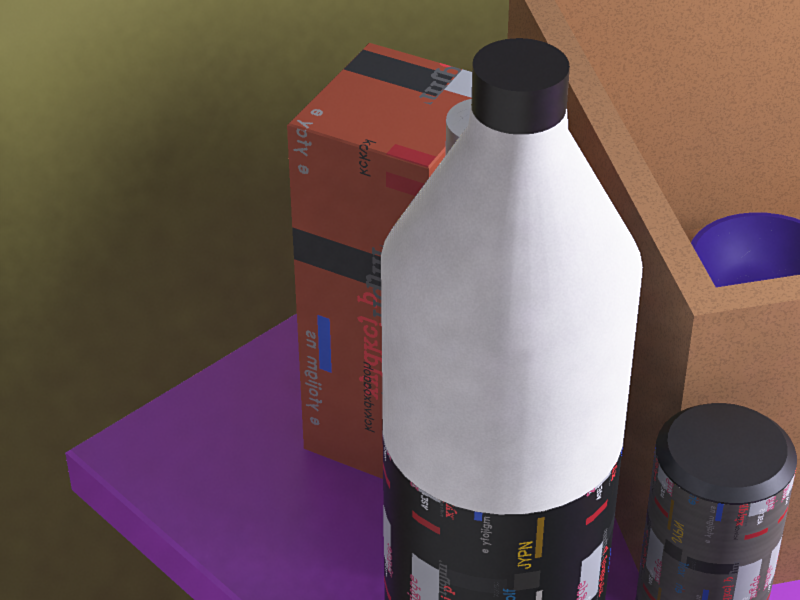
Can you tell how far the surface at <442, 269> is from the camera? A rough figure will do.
About 0.57m from the camera.
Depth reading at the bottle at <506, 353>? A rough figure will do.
The camera is 0.57m from the bottle at <506, 353>.
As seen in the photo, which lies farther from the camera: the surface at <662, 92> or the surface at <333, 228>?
The surface at <662, 92> is further away.
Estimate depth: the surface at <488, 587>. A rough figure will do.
Looks like 0.64m.
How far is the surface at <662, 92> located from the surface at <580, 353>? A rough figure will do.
They're about 0.37m apart.
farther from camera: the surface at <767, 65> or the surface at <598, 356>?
The surface at <767, 65>, it's more distant.
